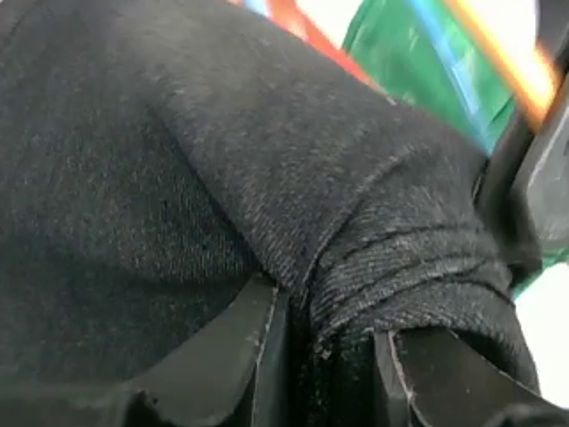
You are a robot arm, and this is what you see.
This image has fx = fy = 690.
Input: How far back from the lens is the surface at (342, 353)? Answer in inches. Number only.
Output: 4.2
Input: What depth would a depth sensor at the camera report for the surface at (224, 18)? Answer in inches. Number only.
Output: 6.3
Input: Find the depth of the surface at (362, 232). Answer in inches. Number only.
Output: 4.3
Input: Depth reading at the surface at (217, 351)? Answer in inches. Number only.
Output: 3.6
